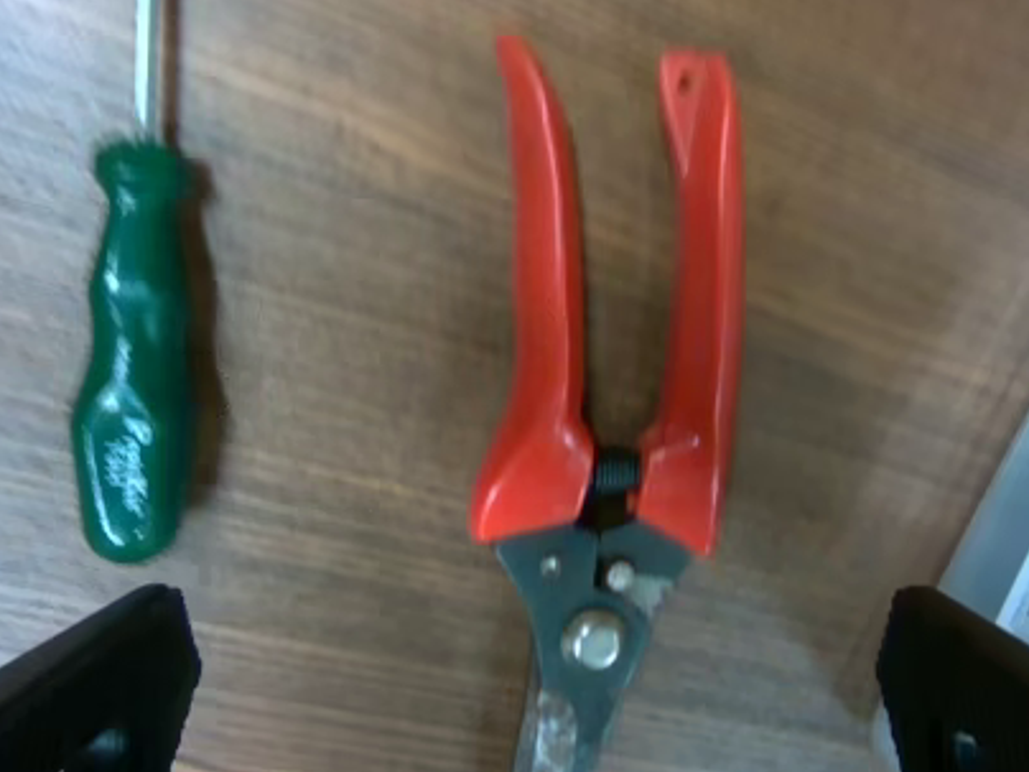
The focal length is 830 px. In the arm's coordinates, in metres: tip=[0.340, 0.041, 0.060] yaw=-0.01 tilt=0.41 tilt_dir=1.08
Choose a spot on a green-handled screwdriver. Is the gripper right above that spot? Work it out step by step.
Green-handled screwdriver: pixel (138, 406)
Where the gripper would land: (475, 481)
Offset right in the picture ≈ -0.057 m
Offset up in the picture ≈ 0.016 m
Picture right, in the arm's axes = (cos(yaw), sin(yaw)) = (cos(-0.01), sin(-0.01)) = (1.000, -0.010)
Picture up, in the arm's axes = (-sin(yaw), cos(yaw)) = (0.010, 1.000)
Move = offset right × picture right + offset up × picture up = -0.057 × (1.000, -0.010) + 0.016 × (0.010, 1.000) = (-0.057, 0.017) m
Goal = tip + move = (0.340, 0.041) + (-0.057, 0.017) = (0.283, 0.058) m
Length of the move = √((-0.057)² + 0.017²) = 0.059 m
Lined up (within 0.02 m)? 0.059 ≥ 0.02, so no
